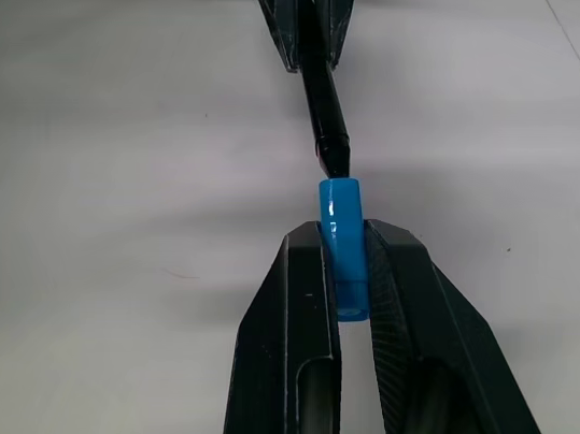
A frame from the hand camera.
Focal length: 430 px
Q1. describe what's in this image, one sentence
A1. Black gripper jaws hold a blue cylindrical piece lined up with a slim black pen-like rod, which is held by another black gripper over a whitish surface.

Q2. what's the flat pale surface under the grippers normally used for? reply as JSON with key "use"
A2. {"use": "supporting objects while they are worked on"}

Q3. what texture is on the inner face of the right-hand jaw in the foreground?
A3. fine ridges

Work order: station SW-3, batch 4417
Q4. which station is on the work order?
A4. The work order lists station SW-3.

Q5. At what distance from the camera does the bright blue tube-shaped cap at (339, 246) appear? Give it in mm. Roughly is fine. Leave out the unit.
A5. 94

